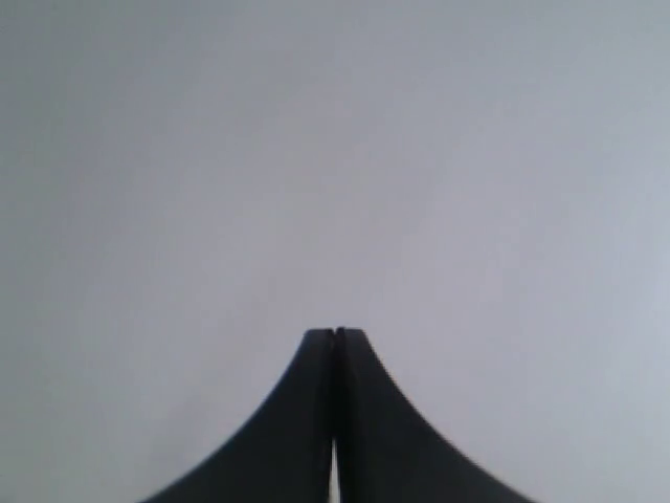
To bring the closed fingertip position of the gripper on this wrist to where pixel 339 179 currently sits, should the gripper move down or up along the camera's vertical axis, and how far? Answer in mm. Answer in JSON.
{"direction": "up", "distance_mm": 88}

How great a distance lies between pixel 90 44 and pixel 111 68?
0.101 ft

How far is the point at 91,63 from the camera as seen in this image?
1.790 ft

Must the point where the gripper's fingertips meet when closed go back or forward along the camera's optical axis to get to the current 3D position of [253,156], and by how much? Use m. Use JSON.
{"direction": "forward", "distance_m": 0.463}

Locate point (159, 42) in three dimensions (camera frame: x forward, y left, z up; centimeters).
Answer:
(55.4, 18.5, 19.8)

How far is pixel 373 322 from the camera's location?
0.627 metres

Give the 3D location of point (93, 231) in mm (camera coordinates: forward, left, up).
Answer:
(569, 262, -3)

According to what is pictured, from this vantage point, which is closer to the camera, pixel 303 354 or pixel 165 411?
pixel 303 354

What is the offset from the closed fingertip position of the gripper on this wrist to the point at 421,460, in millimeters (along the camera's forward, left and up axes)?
(-51, -10, 1)

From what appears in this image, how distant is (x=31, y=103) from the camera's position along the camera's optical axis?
543 mm

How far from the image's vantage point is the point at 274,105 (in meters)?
0.580

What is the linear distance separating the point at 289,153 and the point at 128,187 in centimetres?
18.1

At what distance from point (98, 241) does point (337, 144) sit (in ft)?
0.939

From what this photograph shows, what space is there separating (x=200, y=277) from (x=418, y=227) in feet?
0.858

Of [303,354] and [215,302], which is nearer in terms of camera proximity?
[303,354]

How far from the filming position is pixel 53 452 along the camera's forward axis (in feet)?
1.926

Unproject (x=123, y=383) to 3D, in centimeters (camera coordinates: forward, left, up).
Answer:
(59.4, 24.0, -17.7)

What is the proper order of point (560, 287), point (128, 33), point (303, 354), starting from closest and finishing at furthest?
1. point (303, 354)
2. point (128, 33)
3. point (560, 287)

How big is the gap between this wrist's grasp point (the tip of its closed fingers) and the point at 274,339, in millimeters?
509

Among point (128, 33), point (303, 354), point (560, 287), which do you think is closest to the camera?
point (303, 354)

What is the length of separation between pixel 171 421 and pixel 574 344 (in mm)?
501

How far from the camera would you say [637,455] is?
2.221 ft

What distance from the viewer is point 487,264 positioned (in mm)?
631

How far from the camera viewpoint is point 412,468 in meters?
0.066

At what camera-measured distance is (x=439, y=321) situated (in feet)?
2.093

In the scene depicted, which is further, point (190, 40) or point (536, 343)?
point (536, 343)

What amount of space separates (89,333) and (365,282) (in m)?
0.319
